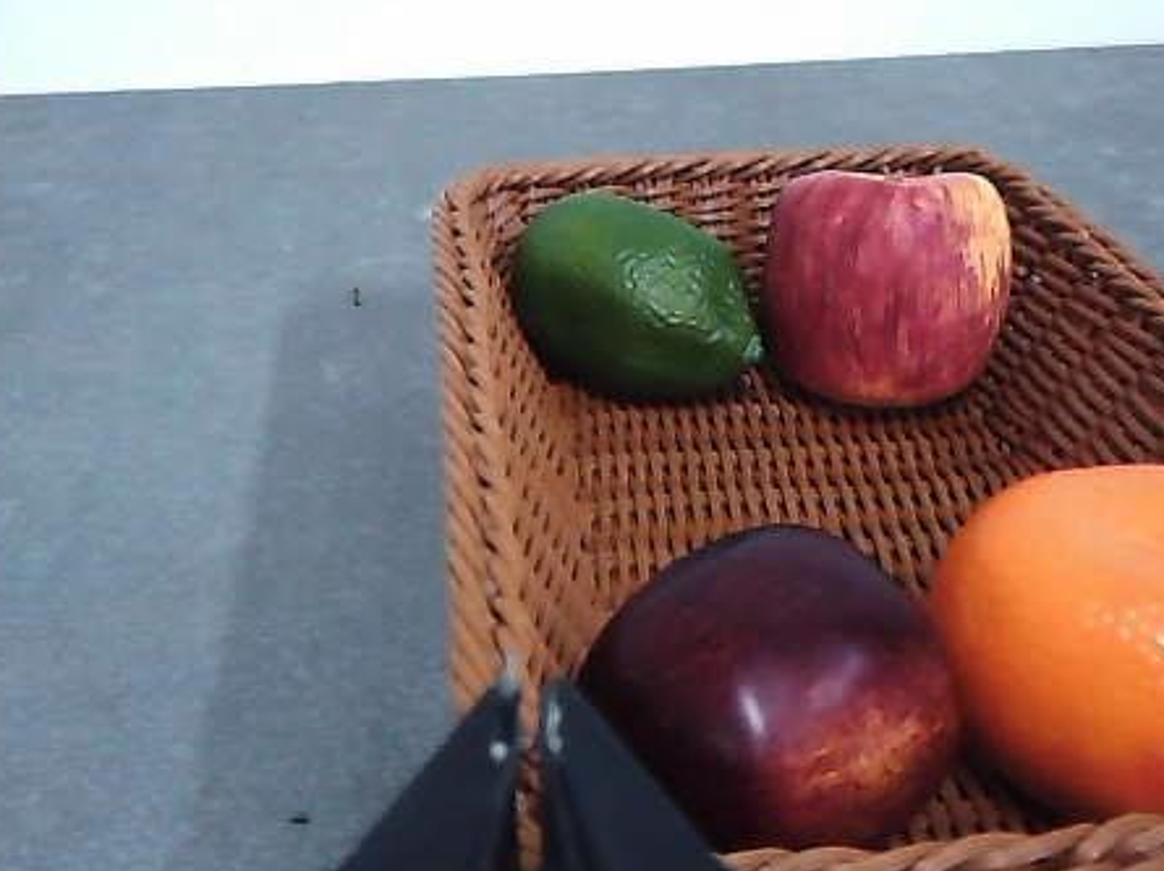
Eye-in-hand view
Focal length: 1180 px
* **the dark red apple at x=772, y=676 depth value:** 19.7 centimetres
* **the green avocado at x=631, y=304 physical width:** 7.1 centimetres
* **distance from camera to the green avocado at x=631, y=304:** 34.6 centimetres
